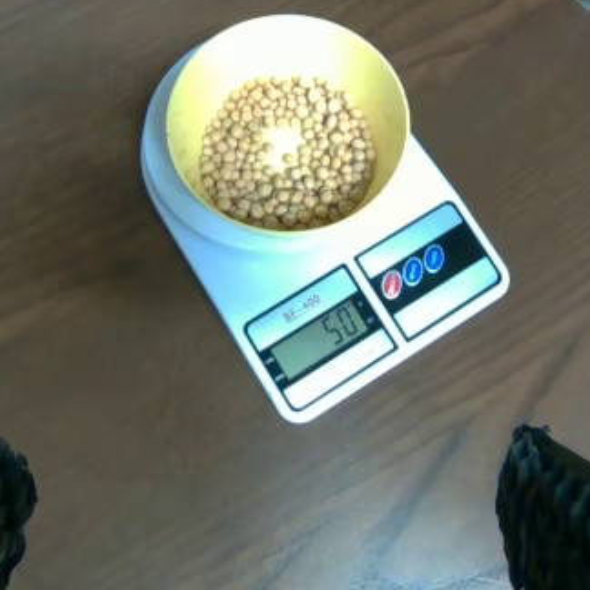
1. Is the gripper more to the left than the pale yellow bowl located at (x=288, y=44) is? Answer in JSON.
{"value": true}
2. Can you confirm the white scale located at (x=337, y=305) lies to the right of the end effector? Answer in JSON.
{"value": true}
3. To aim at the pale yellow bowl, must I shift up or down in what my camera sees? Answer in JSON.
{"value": "up"}
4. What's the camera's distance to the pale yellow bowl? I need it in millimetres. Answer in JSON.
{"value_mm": 315}
